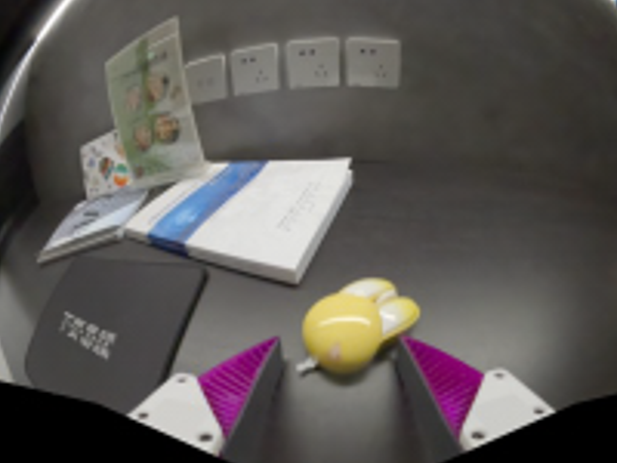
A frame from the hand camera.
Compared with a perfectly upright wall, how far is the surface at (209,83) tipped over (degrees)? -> 0°
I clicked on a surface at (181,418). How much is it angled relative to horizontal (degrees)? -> 36°
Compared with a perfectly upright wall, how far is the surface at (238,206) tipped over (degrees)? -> 87°
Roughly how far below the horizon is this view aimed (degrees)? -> 36°
